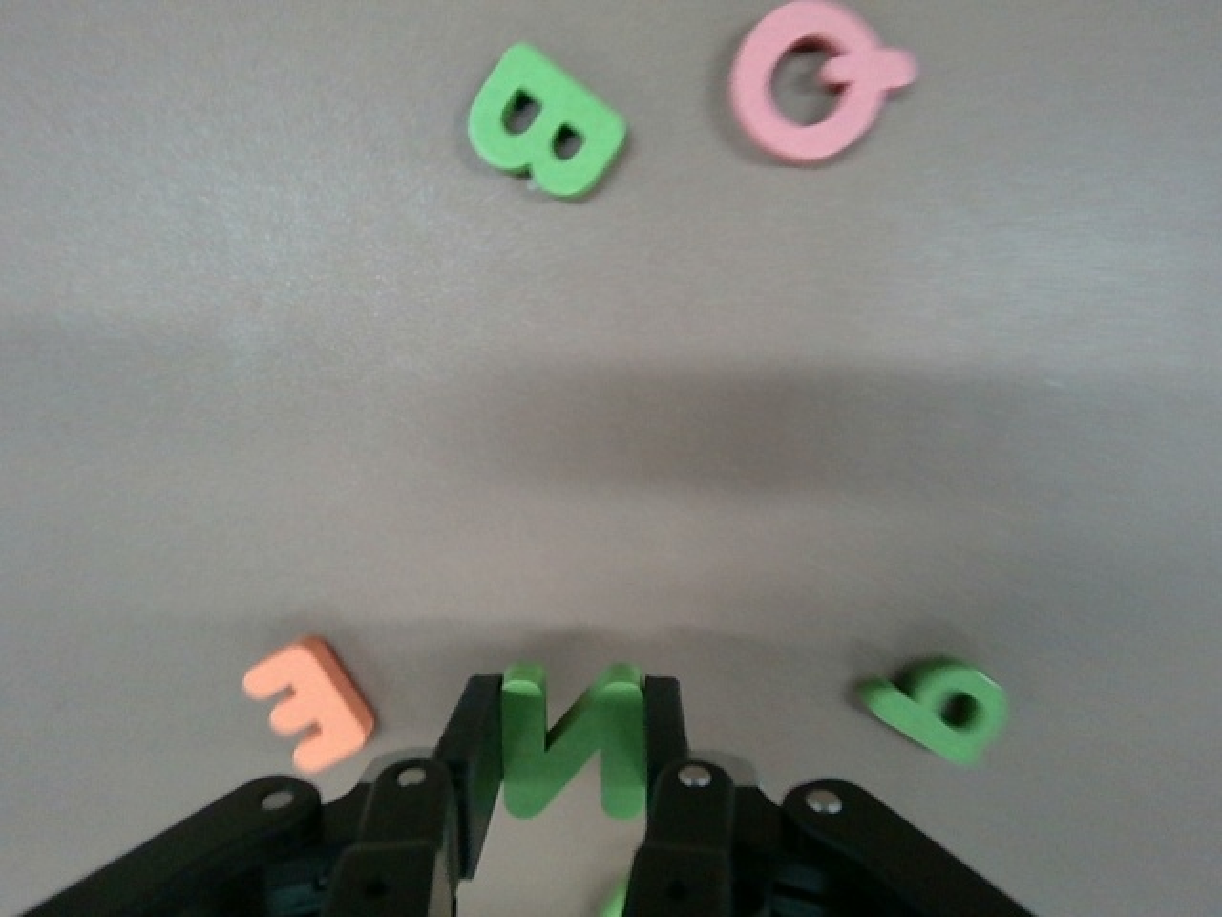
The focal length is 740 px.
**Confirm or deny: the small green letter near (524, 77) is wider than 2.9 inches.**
No

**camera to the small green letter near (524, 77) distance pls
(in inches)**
6 inches

